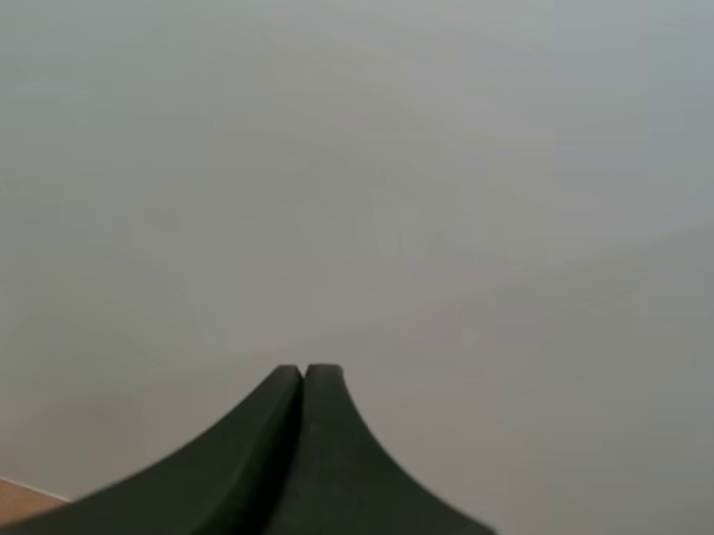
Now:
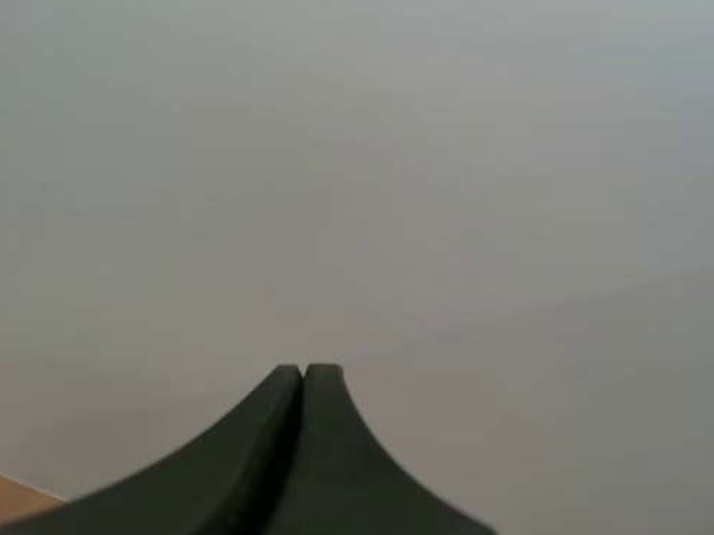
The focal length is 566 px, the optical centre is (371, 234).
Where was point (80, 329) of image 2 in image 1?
[33, 315]
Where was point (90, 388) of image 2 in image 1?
[53, 377]
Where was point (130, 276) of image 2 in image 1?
[79, 256]
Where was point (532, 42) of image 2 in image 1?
out of view
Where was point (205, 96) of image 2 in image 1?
[139, 45]
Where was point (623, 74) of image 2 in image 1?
out of view
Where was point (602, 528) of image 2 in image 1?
[611, 505]
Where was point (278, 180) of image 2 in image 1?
[231, 141]
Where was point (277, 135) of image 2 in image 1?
[225, 88]
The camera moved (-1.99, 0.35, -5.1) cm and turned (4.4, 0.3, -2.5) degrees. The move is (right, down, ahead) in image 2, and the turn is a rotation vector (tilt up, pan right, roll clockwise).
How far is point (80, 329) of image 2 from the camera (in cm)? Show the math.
Same point in image 1: (33, 315)
Lens distortion: small
With the camera's turn undone = (33, 315) rotated by (-4.4, -0.3, 2.5) degrees = (20, 345)
Parallax in x = 20 - 80 = -60 px
Pixels from centre = 20 - 371 = -351 px
Depth = (focal length * move right - pixels from centre * move ahead) / parallax = (566 * (-1.99) - (-351) * (-5.1)) / (-60) = (-1126.34 - 1790.1) / (-60) = -2916.44 / (-60) = 48.6 cm
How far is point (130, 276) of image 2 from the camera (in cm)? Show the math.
Same point in image 1: (79, 256)
Lens distortion: small
With the camera's turn undone = (79, 256) rotated by (-4.4, -0.3, 2.5) degrees = (72, 287)
Parallax in x = 72 - 130 = -58 px
Pixels from centre = 72 - 371 = -299 px
Depth = (focal length * move right - pixels from centre * move ahead) / parallax = (566 * (-1.99) - (-299) * (-5.1)) / (-58) = (-1126.34 - 1524.9) / (-58) = -2651.24 / (-58) = 45.7 cm
